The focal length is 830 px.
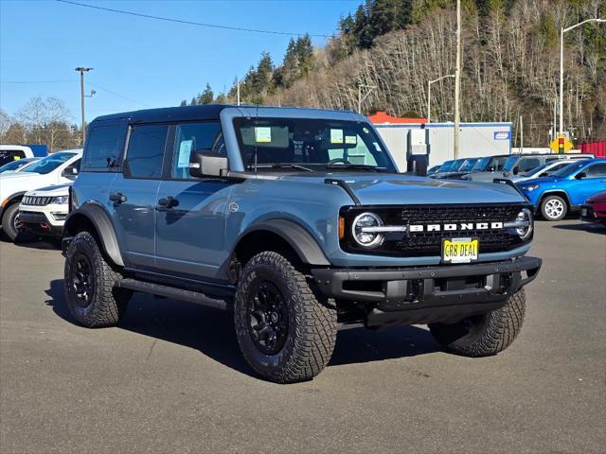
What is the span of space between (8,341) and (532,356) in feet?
15.1

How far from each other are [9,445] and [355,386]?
237 centimetres

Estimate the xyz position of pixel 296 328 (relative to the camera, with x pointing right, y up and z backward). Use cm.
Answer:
(-4, -69, -564)

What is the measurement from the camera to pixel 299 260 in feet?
19.1

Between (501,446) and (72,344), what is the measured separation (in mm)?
4159

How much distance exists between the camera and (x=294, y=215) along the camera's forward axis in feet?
18.9

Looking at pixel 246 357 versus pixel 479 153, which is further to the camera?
pixel 479 153

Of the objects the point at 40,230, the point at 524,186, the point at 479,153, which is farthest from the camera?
the point at 479,153

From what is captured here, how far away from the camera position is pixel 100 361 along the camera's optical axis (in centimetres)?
671

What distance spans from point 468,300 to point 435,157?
40.1 meters

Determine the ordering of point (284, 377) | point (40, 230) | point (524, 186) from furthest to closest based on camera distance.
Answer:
point (524, 186) > point (40, 230) > point (284, 377)

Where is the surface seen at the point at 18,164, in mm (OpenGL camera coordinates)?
(-6962, 1541, -20250)

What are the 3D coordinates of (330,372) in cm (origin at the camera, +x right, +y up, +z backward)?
(21, -111, -633)

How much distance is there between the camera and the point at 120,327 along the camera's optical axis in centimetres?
818

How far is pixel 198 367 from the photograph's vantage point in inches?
255

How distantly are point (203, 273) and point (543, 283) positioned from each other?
601 centimetres

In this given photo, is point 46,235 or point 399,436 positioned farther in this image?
point 46,235

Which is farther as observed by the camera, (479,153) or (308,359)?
(479,153)

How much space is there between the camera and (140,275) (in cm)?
761

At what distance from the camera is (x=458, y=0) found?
119ft

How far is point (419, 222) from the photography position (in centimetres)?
558

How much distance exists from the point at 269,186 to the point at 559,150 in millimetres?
32934

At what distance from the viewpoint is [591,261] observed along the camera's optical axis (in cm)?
1347
